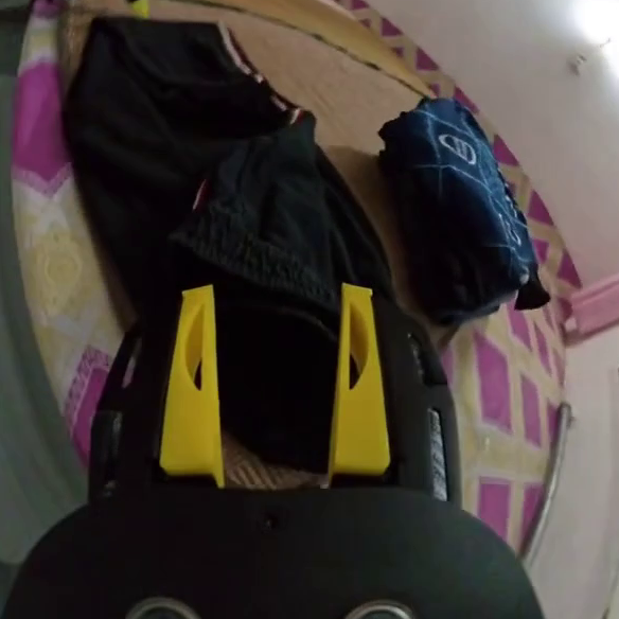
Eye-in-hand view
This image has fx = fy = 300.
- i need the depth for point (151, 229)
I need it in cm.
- 24.3 cm
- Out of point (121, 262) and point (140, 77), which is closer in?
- point (121, 262)
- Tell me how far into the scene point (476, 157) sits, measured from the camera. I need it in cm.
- 46.3 cm
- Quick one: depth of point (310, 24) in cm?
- 83.4 cm
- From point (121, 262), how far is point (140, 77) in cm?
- 28.1 cm
